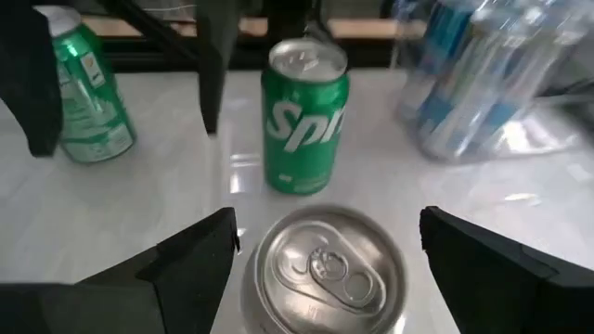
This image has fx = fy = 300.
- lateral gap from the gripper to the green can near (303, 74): left: 1 cm
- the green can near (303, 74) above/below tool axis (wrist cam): up: 4 cm
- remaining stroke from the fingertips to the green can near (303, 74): 11 cm
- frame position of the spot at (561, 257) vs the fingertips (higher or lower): lower
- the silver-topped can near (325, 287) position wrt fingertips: left: 0 cm / down: 2 cm / back: 1 cm
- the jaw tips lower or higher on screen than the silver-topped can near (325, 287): higher
